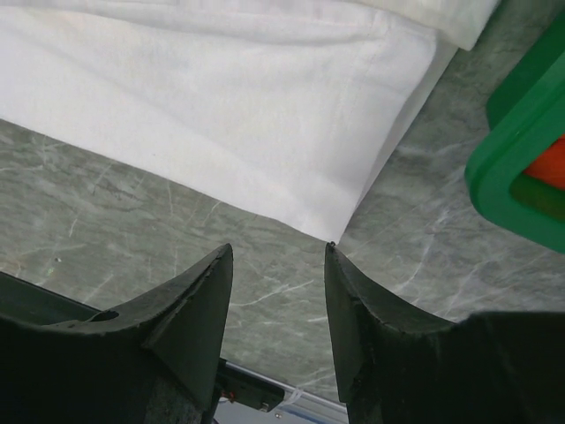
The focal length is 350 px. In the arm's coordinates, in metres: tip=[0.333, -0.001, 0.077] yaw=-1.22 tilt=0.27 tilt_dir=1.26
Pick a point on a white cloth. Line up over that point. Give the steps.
White cloth: at (263, 105)
Going straight down, the gripper lands at: (305, 170)
Error right in the image ≈ -0.022 m
Error up in the image ≈ 0.036 m
Image right, in the arm's axes = (cos(yaw), sin(yaw)) = (cos(-1.22), sin(-1.22)) = (0.344, -0.939)
Image up, in the arm's axes = (-sin(yaw), cos(yaw)) = (0.939, 0.344)
Move = error right * image right + error up * image up = -0.022 * (0.344, -0.939) + 0.036 * (0.939, 0.344) = (0.026, 0.033) m
Target = tip + move = (0.333, -0.001) + (0.026, 0.033) = (0.359, 0.032) m
Distance to move = sqrt(0.026^2 + 0.033^2) = 0.042 m
Already lined up (within 0.02 m)? 0.042 >= 0.02, so no
